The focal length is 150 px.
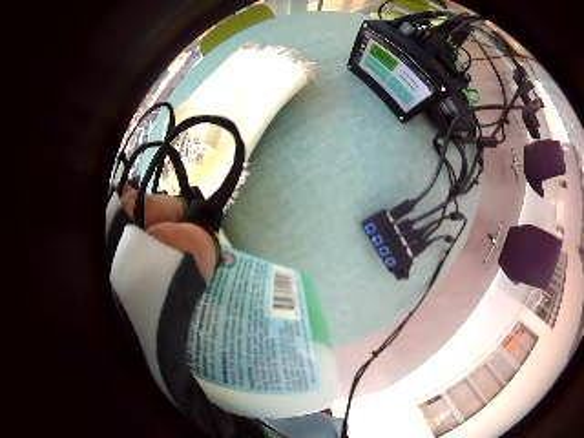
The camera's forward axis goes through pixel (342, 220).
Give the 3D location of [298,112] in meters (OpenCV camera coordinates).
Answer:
(-0.060, -0.148, 0.163)

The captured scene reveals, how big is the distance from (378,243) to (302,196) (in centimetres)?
11.7

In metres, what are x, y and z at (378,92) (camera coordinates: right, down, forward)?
(0.054, -0.191, 0.162)

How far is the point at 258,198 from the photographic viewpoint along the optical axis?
0.18 metres

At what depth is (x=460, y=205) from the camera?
23.0 cm

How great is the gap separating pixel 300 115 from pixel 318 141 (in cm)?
4.8

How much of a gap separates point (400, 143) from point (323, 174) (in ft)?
0.41

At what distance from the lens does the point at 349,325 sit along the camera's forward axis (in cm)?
25.1

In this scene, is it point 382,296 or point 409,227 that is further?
point 382,296

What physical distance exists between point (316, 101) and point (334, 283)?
0.890ft

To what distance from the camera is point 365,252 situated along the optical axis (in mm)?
220

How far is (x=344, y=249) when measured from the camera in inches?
8.30

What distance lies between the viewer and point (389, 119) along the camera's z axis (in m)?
0.18

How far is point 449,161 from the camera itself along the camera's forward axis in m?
0.21

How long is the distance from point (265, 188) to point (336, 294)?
0.19 m

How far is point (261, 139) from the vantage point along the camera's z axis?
16.3cm

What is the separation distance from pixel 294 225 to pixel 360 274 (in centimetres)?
12.5

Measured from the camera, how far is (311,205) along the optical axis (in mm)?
190

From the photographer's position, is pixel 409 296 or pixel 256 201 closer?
pixel 256 201

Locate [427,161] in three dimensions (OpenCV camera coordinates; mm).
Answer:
(139, -96, 205)

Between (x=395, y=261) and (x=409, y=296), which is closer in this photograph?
(x=395, y=261)
